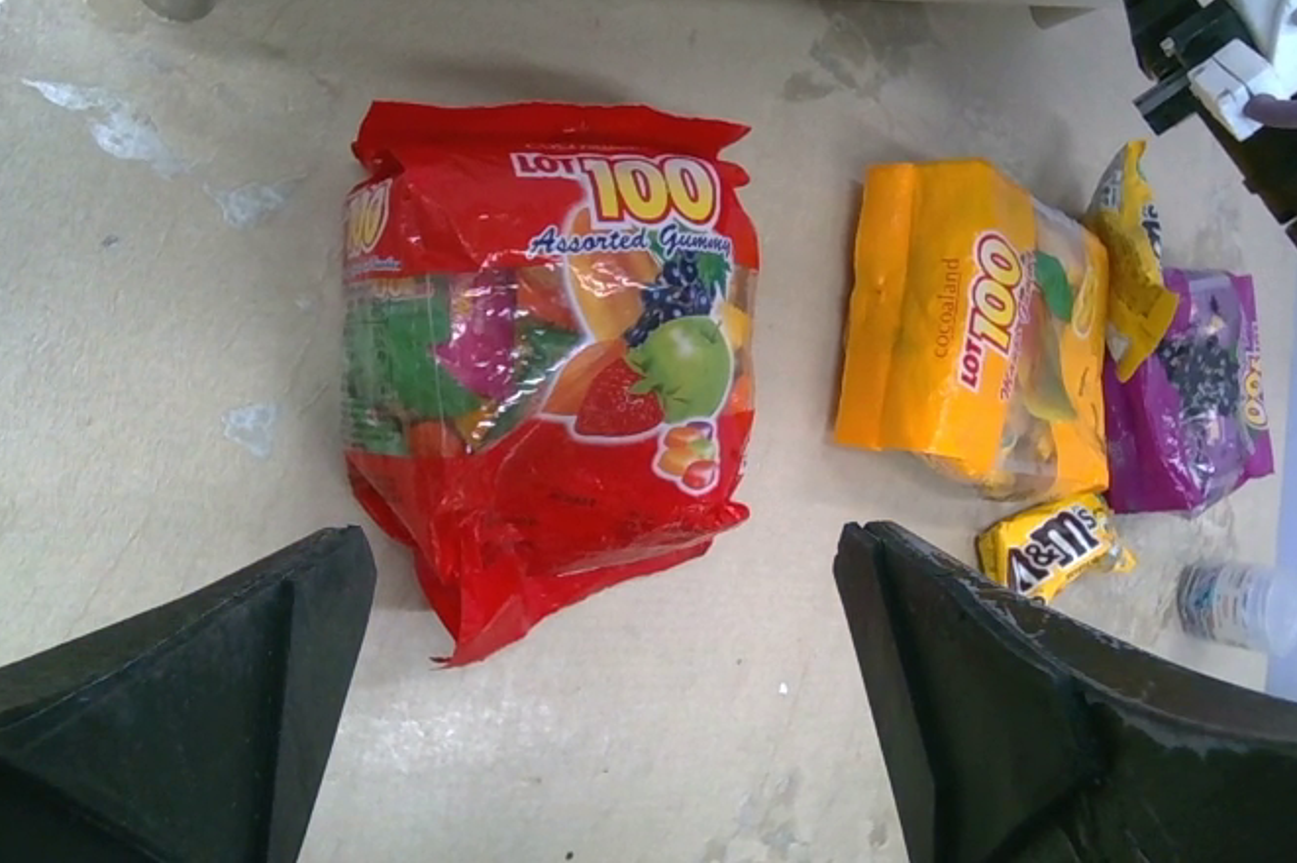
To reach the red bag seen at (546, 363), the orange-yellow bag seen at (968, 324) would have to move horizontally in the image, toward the left.
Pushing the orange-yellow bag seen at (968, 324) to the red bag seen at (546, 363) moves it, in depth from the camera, closer
